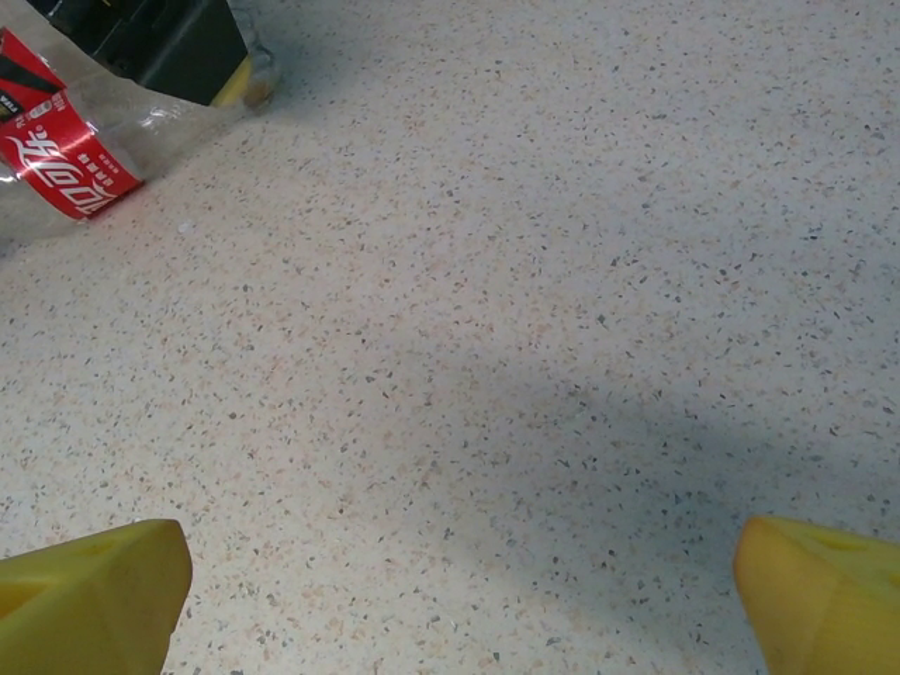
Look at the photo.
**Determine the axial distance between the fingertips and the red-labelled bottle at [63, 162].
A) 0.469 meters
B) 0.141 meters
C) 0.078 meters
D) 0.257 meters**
D

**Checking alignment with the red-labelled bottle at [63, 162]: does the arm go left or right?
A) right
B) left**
B

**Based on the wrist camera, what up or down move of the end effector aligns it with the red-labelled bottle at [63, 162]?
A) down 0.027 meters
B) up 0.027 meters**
B

